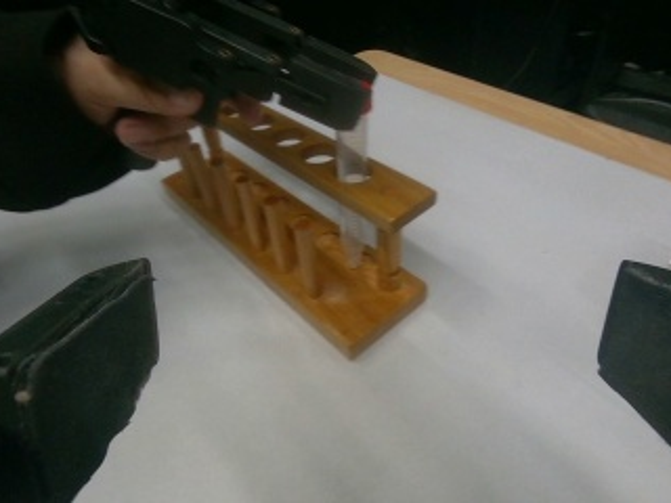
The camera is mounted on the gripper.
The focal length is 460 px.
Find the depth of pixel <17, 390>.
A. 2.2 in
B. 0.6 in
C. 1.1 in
A. 2.2 in
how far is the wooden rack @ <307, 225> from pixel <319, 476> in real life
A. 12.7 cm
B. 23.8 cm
A. 12.7 cm
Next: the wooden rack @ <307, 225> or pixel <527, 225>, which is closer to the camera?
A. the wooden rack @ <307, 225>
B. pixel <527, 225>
A. the wooden rack @ <307, 225>
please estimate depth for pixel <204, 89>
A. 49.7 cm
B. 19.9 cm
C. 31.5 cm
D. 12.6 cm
B. 19.9 cm
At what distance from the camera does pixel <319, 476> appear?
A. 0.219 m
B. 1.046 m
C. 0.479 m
A. 0.219 m
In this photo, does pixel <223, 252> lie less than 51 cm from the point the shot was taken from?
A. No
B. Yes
B. Yes
